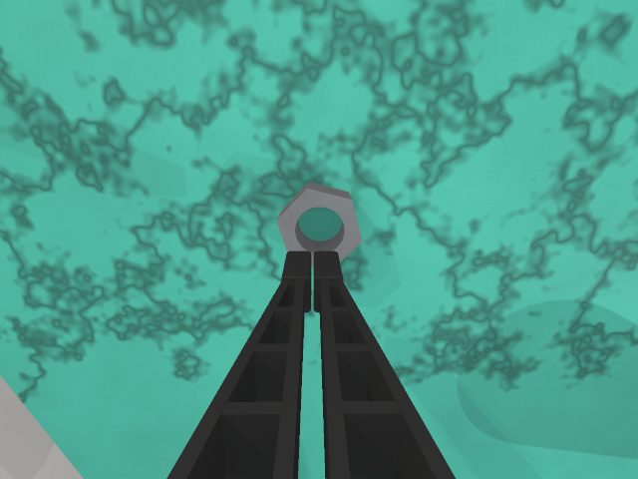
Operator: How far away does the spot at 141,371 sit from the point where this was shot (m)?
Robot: about 0.187 metres
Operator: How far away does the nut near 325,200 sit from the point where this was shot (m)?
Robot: about 0.138 metres
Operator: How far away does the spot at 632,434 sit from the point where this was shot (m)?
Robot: about 0.196 metres
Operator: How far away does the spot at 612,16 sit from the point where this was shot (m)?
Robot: about 0.131 metres
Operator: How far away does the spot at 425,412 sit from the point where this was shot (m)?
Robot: about 0.193 metres
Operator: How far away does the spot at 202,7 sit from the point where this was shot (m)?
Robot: about 0.132 metres
